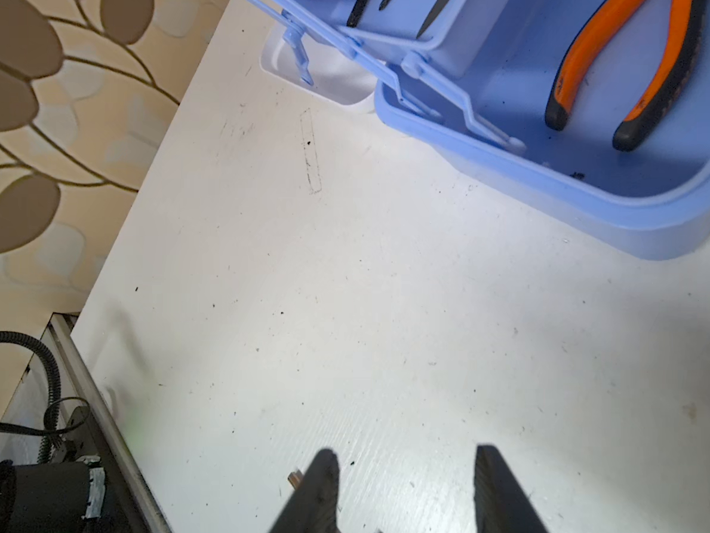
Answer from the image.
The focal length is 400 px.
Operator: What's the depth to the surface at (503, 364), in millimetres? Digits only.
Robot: 189
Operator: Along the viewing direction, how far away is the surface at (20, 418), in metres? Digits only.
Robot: 0.573
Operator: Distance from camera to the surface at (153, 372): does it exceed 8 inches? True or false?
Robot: true
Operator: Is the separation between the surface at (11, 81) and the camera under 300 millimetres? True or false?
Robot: false
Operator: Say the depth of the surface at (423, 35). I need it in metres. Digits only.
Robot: 0.165
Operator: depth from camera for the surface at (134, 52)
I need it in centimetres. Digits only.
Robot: 58.1
